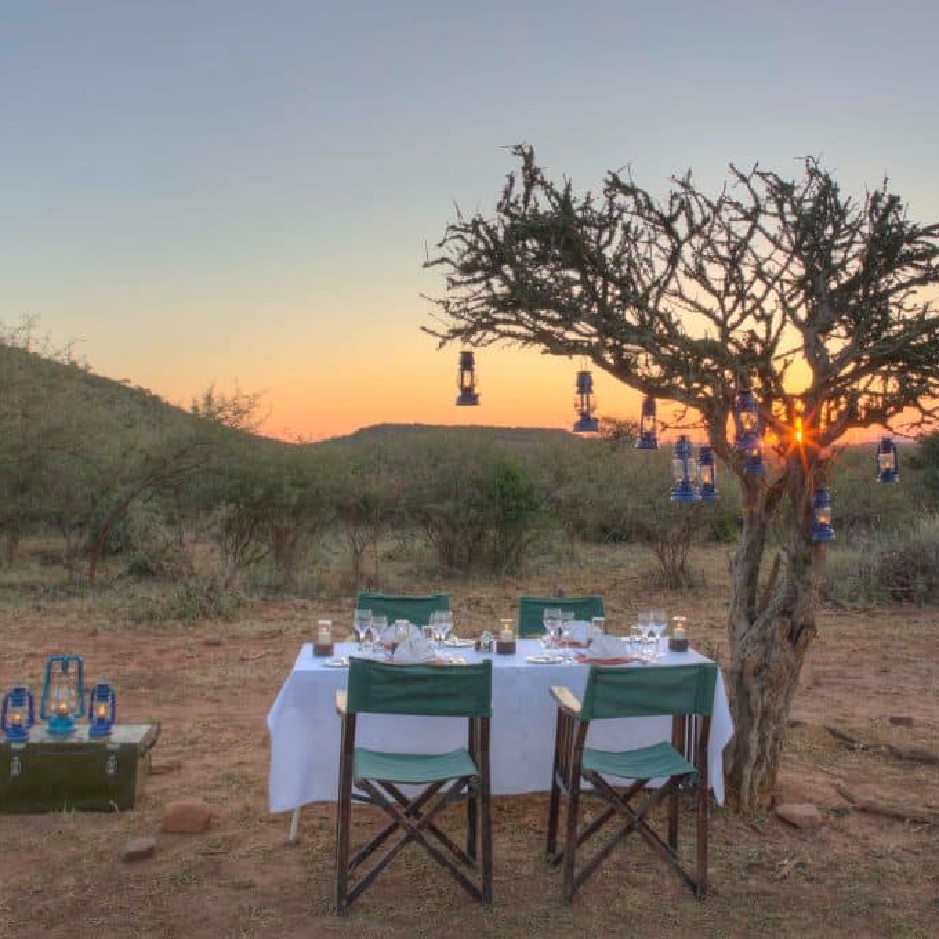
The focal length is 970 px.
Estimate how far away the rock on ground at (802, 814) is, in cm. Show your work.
Edges: (774, 815), (824, 815)
Real span ≈ 24.9 cm
Span in pixels = 824 − 774 = 50 px
Distance from the camera = focal length × real span ÷ span in pixels = 970 × 24.9 ÷ 50 = 483.1 cm
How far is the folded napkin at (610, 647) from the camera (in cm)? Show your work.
Edges: (586, 654), (629, 654)
Real span ≈ 21.9 cm
Span in pixels = 629 − 586 = 43 px
Distance from the camera = focal length × real span ÷ span in pixels = 970 × 21.9 ÷ 43 = 494.0 cm
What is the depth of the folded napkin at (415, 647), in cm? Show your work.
Edges: (392, 651), (438, 651)
Real span ≈ 22.2 cm
Span in pixels = 438 − 392 = 46 px
Distance from the camera = focal length × real span ÷ span in pixels = 970 × 22.2 ÷ 46 = 468.1 cm
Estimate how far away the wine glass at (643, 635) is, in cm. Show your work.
Edges: (645, 611), (643, 653)
Real span ≈ 23.5 cm
Span in pixels = √((645 − 643)² + (653 − 611)²) = 42 px
Distance from the camera = focal length × real span ÷ span in pixels = 970 × 23.5 ÷ 42 = 542.7 cm
